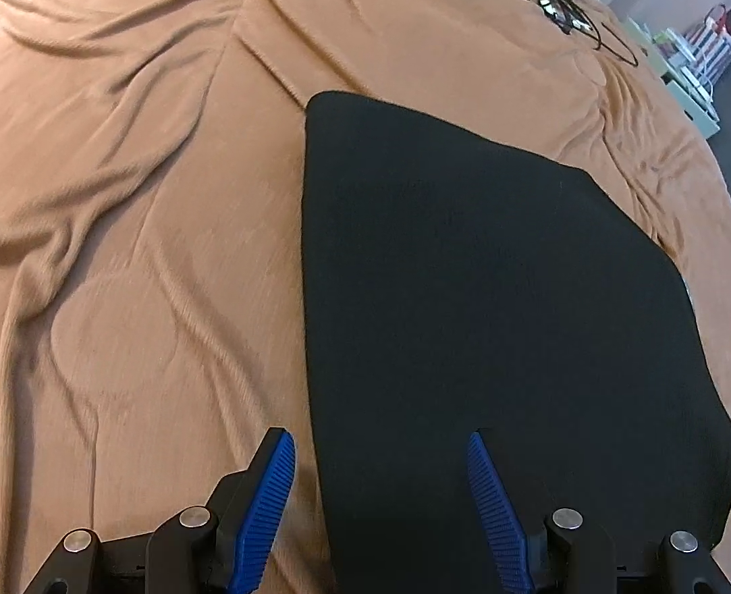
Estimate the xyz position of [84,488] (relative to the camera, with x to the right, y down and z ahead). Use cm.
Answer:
(-10.2, 6.6, 11.5)

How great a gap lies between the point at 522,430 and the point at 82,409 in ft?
0.579

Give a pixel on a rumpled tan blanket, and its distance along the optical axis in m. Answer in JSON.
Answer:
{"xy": [57, 212], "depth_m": 0.142}

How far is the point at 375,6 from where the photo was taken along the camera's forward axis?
0.955ft

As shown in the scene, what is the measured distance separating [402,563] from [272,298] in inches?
4.53

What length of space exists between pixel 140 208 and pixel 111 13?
0.589 ft

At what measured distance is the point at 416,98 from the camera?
25.6cm

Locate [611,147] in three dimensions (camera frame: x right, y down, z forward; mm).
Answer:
(246, -156, 355)

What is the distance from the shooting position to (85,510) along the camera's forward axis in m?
0.111

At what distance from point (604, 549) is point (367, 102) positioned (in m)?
0.217

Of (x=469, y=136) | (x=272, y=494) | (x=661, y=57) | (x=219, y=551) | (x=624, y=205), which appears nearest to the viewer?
(x=219, y=551)

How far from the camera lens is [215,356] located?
15.3cm

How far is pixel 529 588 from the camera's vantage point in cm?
5.6

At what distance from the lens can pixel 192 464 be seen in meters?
0.134

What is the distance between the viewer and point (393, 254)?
0.178m

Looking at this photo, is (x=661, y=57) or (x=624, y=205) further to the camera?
(x=661, y=57)

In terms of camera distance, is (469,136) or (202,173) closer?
(202,173)

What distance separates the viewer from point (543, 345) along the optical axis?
184 mm
